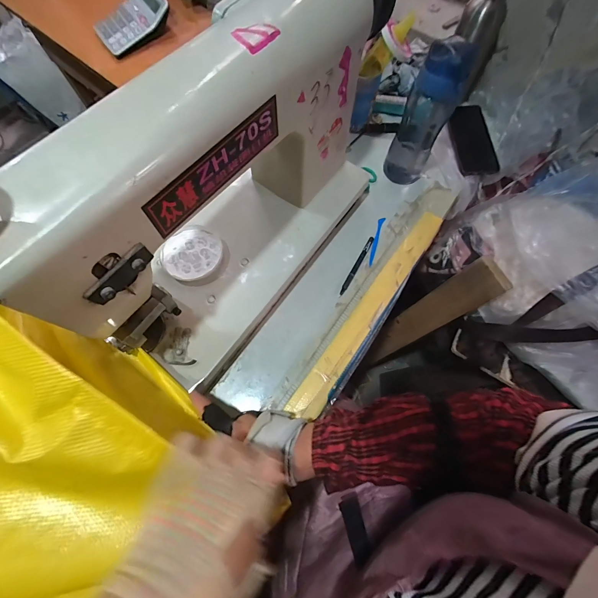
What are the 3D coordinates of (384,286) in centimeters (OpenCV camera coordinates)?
(14.3, -2.1, 50.0)

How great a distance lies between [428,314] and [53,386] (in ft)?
2.289

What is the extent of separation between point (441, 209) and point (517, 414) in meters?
0.411

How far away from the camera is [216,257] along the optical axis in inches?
17.81

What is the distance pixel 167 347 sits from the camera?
40.6cm

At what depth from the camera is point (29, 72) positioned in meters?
1.049

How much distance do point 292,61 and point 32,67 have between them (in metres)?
1.324

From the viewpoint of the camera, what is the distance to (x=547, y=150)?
62.7 centimetres

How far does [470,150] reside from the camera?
668 mm

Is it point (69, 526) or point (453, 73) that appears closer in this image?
point (69, 526)

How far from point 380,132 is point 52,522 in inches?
30.01

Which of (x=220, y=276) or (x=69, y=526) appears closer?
(x=69, y=526)

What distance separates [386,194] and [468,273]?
0.231 metres

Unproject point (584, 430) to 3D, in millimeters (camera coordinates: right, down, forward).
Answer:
(223, 103, 234)

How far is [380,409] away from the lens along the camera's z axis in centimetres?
32.8

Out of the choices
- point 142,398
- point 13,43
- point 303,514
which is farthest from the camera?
point 13,43

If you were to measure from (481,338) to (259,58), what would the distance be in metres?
0.609

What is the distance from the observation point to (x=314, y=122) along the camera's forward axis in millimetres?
367

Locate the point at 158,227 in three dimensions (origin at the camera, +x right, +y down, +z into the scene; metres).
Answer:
(-0.121, -0.061, 0.259)

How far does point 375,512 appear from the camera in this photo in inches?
15.41

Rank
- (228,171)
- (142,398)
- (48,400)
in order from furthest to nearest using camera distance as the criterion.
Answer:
(142,398) → (228,171) → (48,400)

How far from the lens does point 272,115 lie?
29.4 centimetres

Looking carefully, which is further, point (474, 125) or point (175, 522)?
point (474, 125)
